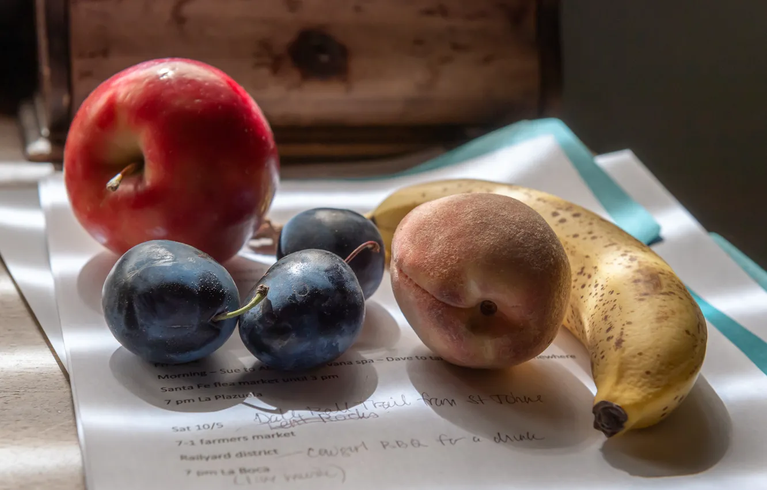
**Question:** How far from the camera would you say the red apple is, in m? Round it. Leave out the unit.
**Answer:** 0.41

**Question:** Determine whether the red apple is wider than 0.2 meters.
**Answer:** no

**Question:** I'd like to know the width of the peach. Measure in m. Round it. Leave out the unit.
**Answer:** 0.07

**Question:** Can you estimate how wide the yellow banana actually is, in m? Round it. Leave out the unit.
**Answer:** 0.04

